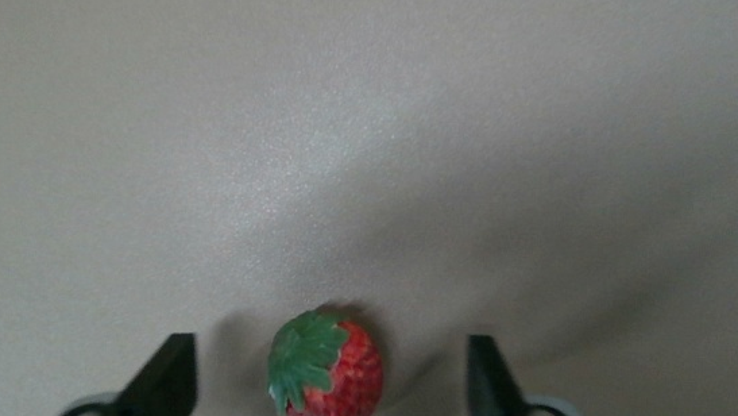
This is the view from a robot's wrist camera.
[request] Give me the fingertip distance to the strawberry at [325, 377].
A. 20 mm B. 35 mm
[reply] A
